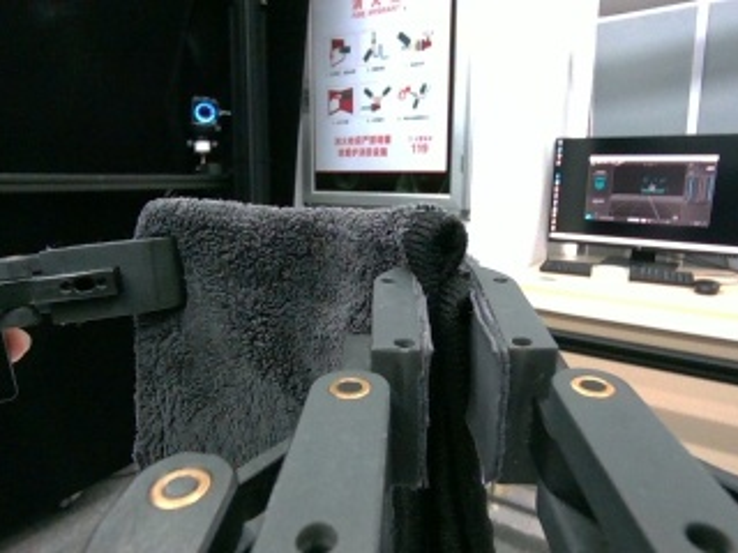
Input: the depth at the point at (404, 148)? A rough figure will do.
Output: Approximately 60 inches
Input: Is the point at (464, 282) nearer to the camera than the towel seen at (254, 321), or the other way round?
Output: The point at (464, 282)
Input: Report the depth value at the point at (42, 432). A rough figure will do.
Output: Approximately 56 inches
Input: distance from camera to the point at (5, 40)? A rough figure will do.
Output: Approximately 44 inches
Input: Can you tell if the point at (174, 436) is more than 9 inches away from the camera?
Output: No
Input: At what distance from the camera does the point at (404, 243) appear? A rough figure will do.
Output: Approximately 4 inches
Input: Tell me if the point at (68, 360) is nearer to the camera than 100 inches.
Output: Yes
